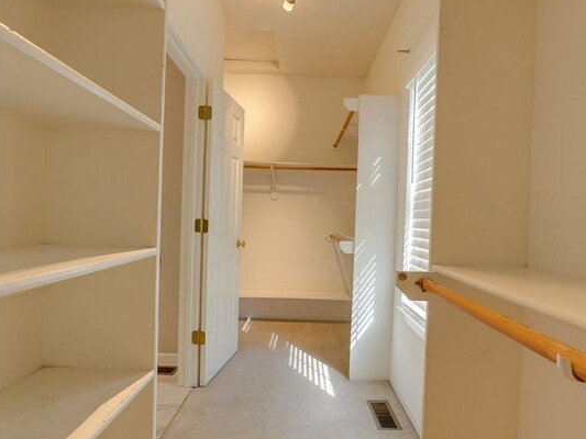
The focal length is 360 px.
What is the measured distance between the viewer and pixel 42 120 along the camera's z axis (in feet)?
3.49

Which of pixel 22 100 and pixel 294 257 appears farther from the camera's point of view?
pixel 294 257

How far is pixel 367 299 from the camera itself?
8.06ft

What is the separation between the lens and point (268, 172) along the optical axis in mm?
3962

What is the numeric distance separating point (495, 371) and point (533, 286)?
0.48 metres

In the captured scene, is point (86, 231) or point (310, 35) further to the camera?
point (310, 35)

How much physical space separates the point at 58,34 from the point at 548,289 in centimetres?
151

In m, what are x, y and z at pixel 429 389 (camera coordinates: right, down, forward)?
(0.42, 0.52, 1.09)

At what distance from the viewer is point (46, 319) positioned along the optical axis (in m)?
1.15

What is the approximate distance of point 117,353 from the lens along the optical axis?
3.77 ft

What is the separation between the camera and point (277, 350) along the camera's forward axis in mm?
3007

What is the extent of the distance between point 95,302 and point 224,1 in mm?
2410

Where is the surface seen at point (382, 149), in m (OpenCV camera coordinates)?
(0.62, -0.48, 2.48)

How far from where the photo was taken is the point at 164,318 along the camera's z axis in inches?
106

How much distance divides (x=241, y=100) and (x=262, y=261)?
1.77 m

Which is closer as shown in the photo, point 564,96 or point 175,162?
point 564,96

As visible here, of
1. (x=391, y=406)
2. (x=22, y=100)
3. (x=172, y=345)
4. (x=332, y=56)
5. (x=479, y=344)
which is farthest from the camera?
(x=332, y=56)

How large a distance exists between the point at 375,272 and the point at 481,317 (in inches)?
67.2

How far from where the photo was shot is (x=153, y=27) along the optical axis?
3.80 feet

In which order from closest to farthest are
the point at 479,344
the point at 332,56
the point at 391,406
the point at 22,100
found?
the point at 22,100
the point at 479,344
the point at 391,406
the point at 332,56

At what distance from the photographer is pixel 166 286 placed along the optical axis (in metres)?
2.72

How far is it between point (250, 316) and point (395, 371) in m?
1.96

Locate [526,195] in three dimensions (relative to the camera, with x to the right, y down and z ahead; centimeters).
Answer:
(74, -7, 112)
